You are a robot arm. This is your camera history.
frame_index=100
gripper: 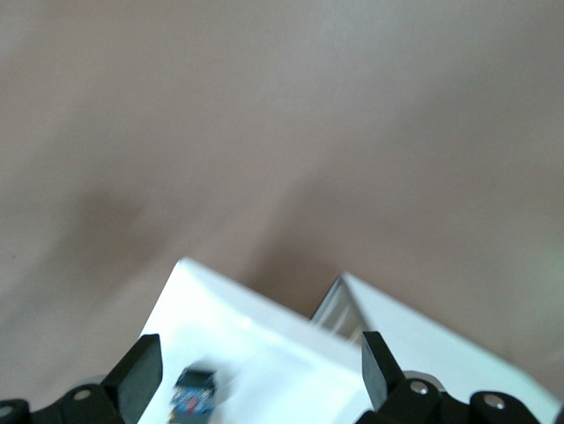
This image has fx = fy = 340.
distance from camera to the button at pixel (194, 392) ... 0.32 m
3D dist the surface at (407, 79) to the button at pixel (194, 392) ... 0.47 m
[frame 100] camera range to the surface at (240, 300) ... 0.29 m
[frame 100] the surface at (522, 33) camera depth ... 0.47 m
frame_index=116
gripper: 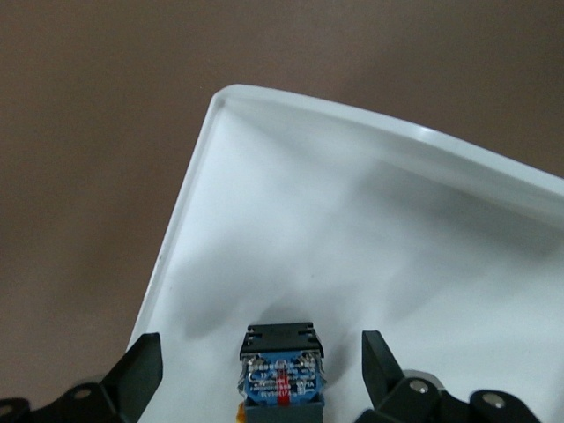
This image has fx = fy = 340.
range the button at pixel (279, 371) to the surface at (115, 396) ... 0.07 m
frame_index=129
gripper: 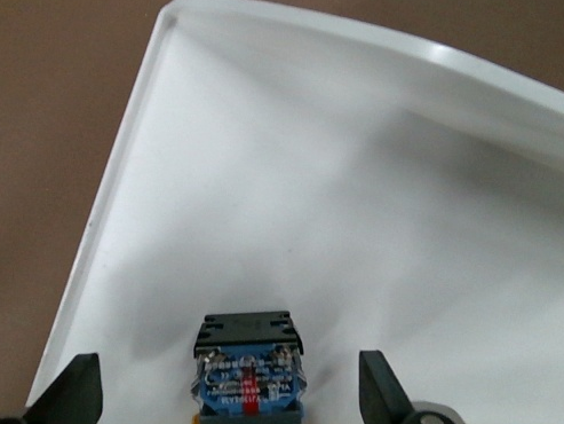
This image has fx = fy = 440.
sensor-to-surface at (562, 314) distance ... 0.18 m
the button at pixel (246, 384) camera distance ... 0.15 m
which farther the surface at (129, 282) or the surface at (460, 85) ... The surface at (129, 282)
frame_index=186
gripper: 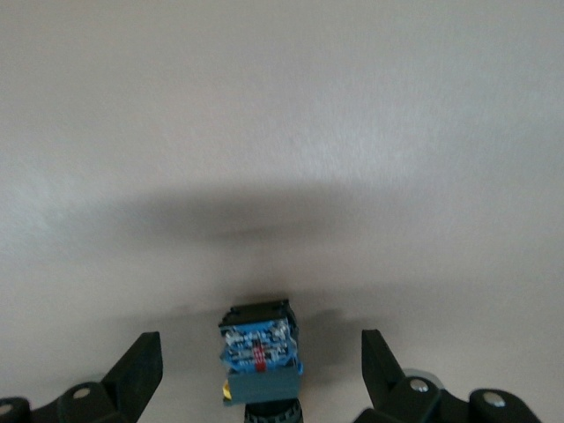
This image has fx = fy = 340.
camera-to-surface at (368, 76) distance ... 0.17 m
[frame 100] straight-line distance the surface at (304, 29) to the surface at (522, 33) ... 0.30 m
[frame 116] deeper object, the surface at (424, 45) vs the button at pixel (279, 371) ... The surface at (424, 45)
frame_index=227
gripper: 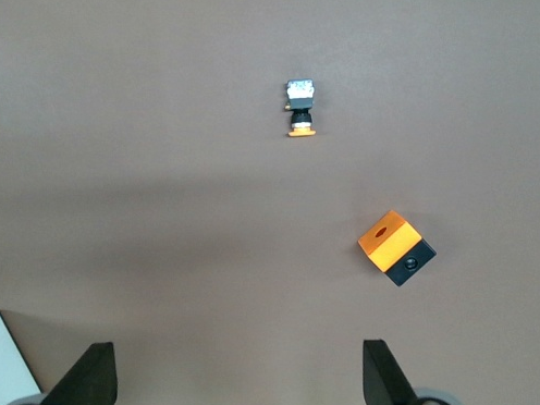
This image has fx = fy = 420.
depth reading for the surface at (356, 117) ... 0.61 m
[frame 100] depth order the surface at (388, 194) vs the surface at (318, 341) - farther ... The surface at (388, 194)
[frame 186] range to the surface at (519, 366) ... 0.18 m
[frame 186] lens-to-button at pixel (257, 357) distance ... 0.15 m
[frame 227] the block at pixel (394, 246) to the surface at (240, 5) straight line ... 0.40 m
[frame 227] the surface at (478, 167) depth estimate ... 0.63 m
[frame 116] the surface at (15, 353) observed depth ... 0.38 m
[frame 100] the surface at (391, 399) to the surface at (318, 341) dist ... 0.20 m
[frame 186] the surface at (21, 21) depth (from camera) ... 0.17 m
